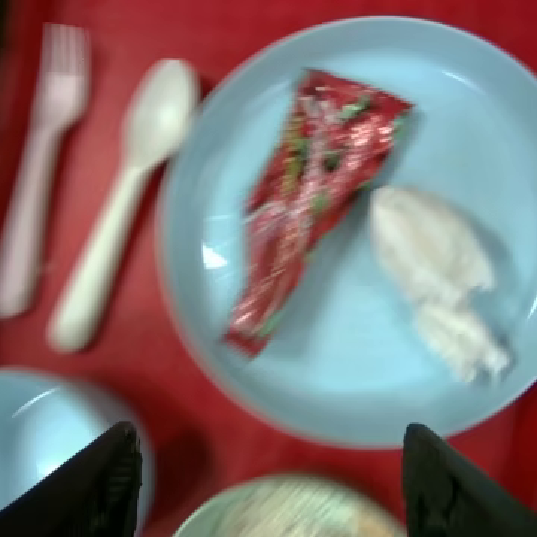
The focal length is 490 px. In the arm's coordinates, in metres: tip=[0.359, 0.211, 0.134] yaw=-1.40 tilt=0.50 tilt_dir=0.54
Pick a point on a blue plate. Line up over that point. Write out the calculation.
Blue plate: at (378, 372)
Going straight down, the gripper lands at: (328, 352)
Error right in the image ≈ 0.023 m
Error up in the image ≈ -0.008 m
Image right, in the arm's axes = (cos(yaw), sin(yaw)) = (cos(-1.40), sin(-1.40)) = (0.170, -0.985)
Image up, in the arm's axes = (-sin(yaw), cos(yaw)) = (0.985, 0.170)
Move = error right × image right + error up × image up = 0.023 × (0.170, -0.985) + (-0.008) × (0.985, 0.170) = (-0.004, -0.024) m
Target = tip + move = (0.359, 0.211) + (-0.004, -0.024) = (0.355, 0.187) m
Distance to move = √((-0.004)² + (-0.024)²) = 0.024 m
Lined up already (within 0.02 m)? 0.024 ≥ 0.02, so no
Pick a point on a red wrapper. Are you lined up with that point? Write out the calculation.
Red wrapper: at (311, 194)
Going straight down, the gripper lands at: (328, 352)
Error right in the image ≈ -0.008 m
Error up in the image ≈ 0.073 m
Image right, in the arm's axes = (cos(yaw), sin(yaw)) = (cos(-1.40), sin(-1.40)) = (0.170, -0.985)
Image up, in the arm's axes = (-sin(yaw), cos(yaw)) = (0.985, 0.170)
Move = error right × image right + error up × image up = -0.008 × (0.170, -0.985) + 0.073 × (0.985, 0.170) = (0.071, 0.020) m
Target = tip + move = (0.359, 0.211) + (0.071, 0.020) = (0.430, 0.231) m
Distance to move = √(0.071² + 0.020²) = 0.074 m
Lined up (within 0.02 m)? 0.074 ≥ 0.02, so no
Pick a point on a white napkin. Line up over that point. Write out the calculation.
White napkin: at (439, 284)
Going straight down, the gripper lands at: (328, 352)
Error right in the image ≈ 0.046 m
Error up in the image ≈ 0.033 m
Image right, in the arm's axes = (cos(yaw), sin(yaw)) = (cos(-1.40), sin(-1.40)) = (0.170, -0.985)
Image up, in the arm's axes = (-sin(yaw), cos(yaw)) = (0.985, 0.170)
Move = error right × image right + error up × image up = 0.046 × (0.170, -0.985) + 0.033 × (0.985, 0.170) = (0.040, -0.040) m
Target = tip + move = (0.359, 0.211) + (0.040, -0.040) = (0.399, 0.171) m
Distance to move = √(0.040² + (-0.040)²) = 0.057 m
Lined up already (within 0.02 m)? 0.057 ≥ 0.02, so no
